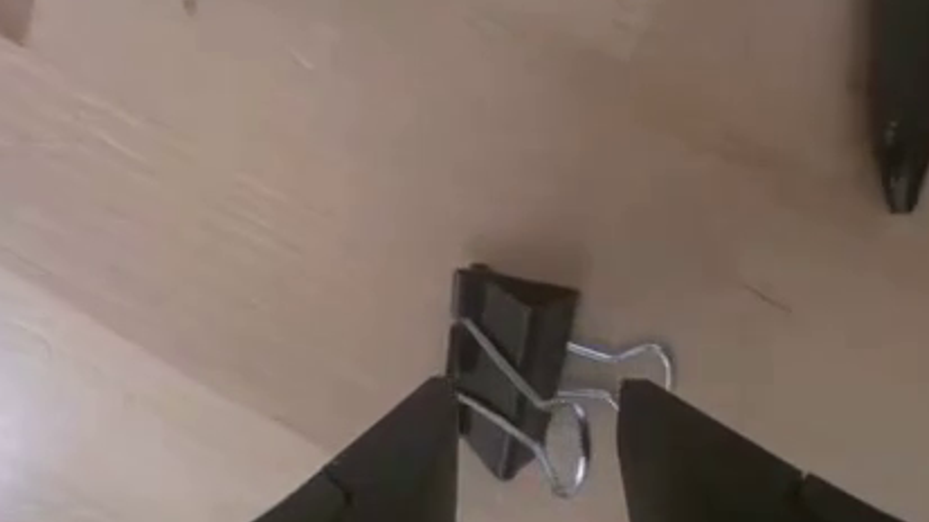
Straight-line distance, gripper fingertips to the small black binder clip near [509, 397]? Roughly is fine. approx. 2 centimetres
